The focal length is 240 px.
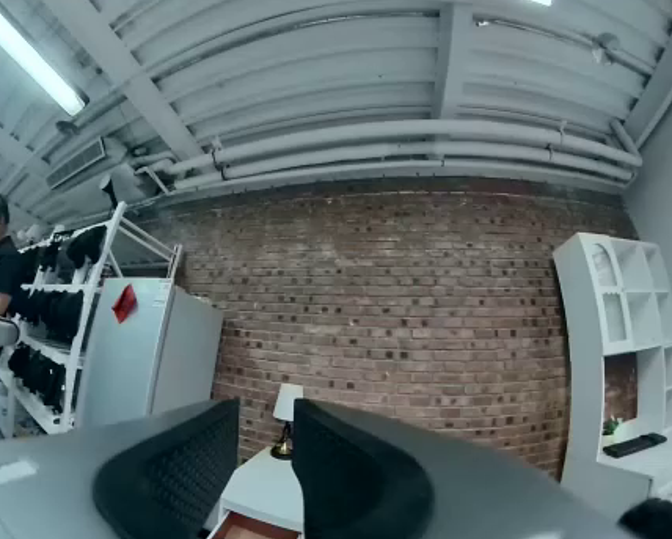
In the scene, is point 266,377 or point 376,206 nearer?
point 266,377

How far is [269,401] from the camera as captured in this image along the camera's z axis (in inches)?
46.41

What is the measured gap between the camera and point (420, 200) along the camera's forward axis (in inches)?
62.55

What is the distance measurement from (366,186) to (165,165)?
4.943ft

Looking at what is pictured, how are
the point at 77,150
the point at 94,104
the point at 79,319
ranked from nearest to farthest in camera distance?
the point at 79,319, the point at 94,104, the point at 77,150

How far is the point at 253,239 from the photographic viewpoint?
1.59 meters

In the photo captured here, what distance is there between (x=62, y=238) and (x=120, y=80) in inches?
46.56

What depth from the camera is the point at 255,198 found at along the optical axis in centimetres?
173.6

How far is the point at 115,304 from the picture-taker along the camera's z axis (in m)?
0.78

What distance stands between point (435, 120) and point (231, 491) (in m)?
1.96

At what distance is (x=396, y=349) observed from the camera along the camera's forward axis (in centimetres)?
125.5

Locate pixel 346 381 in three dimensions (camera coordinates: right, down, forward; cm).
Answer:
(7.4, 58.4, 120.8)

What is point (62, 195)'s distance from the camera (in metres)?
1.43

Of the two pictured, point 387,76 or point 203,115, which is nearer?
point 387,76

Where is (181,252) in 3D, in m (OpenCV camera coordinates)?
(-1.146, -0.146, 1.534)

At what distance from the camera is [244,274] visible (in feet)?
4.90

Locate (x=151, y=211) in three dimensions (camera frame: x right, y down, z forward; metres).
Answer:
(-1.776, -0.618, 1.861)

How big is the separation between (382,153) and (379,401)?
1400 millimetres

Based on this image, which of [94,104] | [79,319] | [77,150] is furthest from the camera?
[77,150]

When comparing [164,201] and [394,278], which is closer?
[394,278]

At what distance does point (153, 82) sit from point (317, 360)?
2.10 metres

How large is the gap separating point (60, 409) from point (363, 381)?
1594mm

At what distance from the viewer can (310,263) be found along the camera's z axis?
58.41 inches
